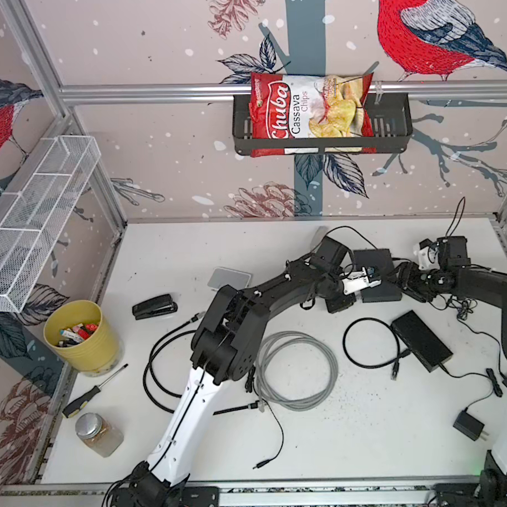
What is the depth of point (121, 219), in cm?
125.0
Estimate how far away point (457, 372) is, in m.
0.92
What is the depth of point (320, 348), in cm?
94.6
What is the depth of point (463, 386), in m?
0.91
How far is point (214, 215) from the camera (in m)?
1.27
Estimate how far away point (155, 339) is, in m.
0.98
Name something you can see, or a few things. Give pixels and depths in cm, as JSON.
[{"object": "black coiled short cable", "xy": [395, 364], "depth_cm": 92.9}]
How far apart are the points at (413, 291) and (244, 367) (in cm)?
49.3
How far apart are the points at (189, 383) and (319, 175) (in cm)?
72.4
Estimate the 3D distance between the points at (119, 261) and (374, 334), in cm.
73.2
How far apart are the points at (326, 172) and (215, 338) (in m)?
0.68
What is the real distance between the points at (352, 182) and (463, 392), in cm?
63.1
